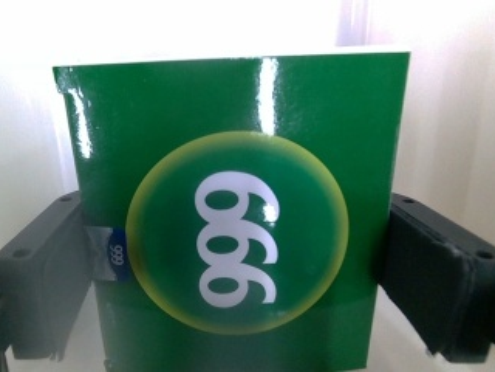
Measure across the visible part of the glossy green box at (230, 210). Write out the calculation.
True size ~ 7.2 cm
Edge pixels: (84, 210), (387, 210)
Apparent size = 387 - 84 = 303 px
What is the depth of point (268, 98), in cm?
6.9
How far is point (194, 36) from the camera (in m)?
0.17
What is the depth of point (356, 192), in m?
0.08
